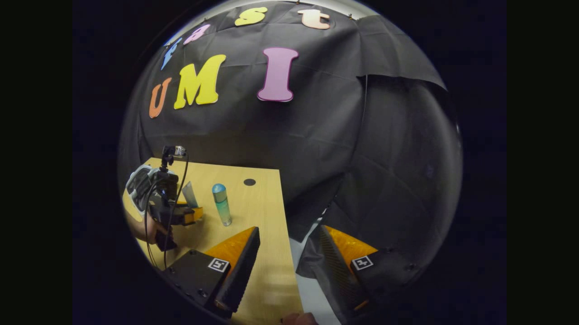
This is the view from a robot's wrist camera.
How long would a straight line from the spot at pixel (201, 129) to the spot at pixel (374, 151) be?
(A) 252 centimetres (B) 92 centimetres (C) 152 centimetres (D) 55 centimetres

(B) 92 centimetres

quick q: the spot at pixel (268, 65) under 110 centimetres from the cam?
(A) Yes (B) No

(A) Yes

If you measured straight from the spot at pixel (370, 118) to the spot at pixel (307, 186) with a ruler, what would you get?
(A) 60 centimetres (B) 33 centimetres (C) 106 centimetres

(A) 60 centimetres

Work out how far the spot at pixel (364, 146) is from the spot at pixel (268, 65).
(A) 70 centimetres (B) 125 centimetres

(A) 70 centimetres

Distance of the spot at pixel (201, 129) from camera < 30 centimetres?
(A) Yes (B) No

(B) No

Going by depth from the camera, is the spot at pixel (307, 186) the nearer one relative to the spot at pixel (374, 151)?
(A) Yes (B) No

(B) No

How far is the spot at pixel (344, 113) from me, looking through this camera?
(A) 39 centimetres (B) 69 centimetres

(B) 69 centimetres

